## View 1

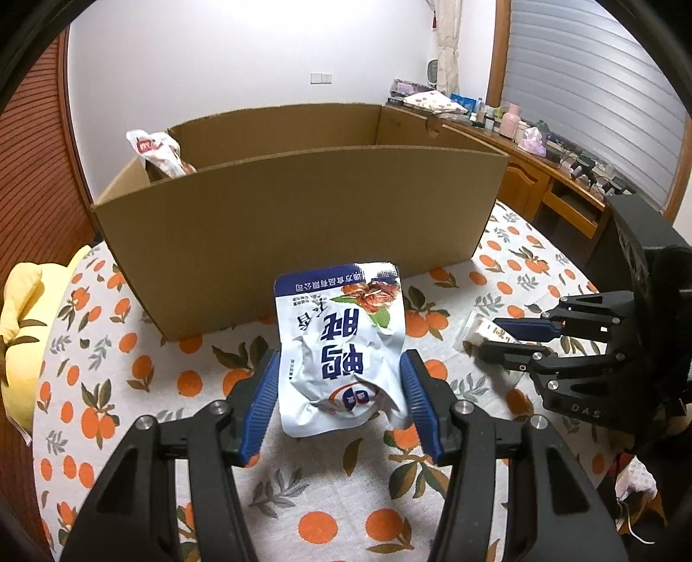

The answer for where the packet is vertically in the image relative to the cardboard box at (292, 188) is down.
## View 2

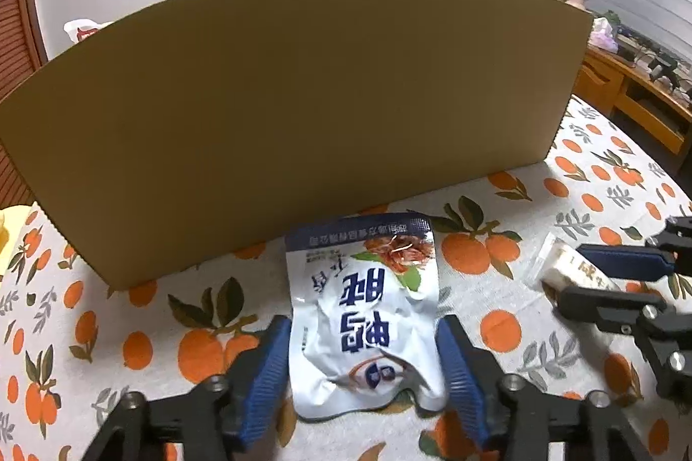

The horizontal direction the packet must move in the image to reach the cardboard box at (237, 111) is left.
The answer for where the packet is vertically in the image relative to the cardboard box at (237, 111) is down.
